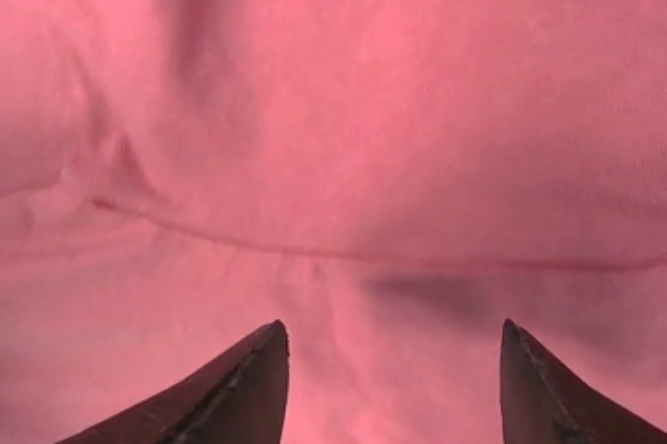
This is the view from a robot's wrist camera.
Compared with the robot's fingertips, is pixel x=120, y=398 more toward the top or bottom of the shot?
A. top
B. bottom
B. bottom
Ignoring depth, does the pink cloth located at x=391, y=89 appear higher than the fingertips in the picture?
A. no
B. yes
B. yes
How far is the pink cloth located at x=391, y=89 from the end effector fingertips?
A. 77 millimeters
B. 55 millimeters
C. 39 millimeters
B. 55 millimeters
